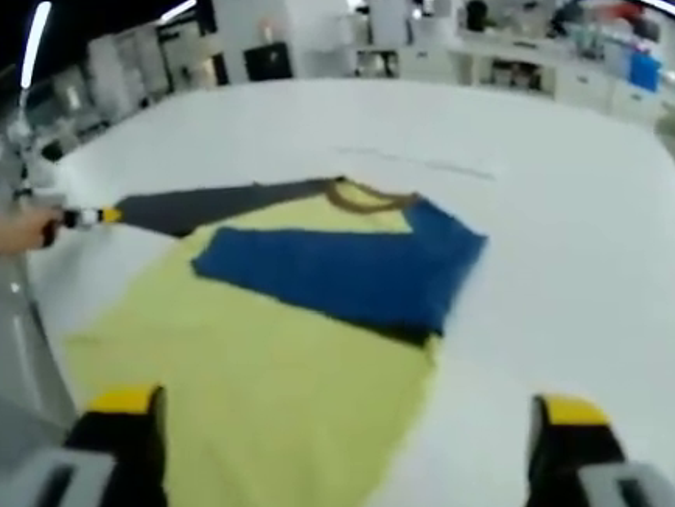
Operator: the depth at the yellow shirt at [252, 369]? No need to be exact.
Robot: 26 centimetres.
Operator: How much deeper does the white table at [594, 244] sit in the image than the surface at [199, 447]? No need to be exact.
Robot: 10 centimetres.
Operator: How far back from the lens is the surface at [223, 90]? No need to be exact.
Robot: 142 centimetres.
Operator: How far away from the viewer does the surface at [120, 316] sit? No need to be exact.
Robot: 32 centimetres.
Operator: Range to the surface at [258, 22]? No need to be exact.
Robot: 235 centimetres.
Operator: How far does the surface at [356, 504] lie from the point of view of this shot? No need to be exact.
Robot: 17 centimetres.
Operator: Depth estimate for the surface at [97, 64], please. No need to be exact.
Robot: 377 centimetres.
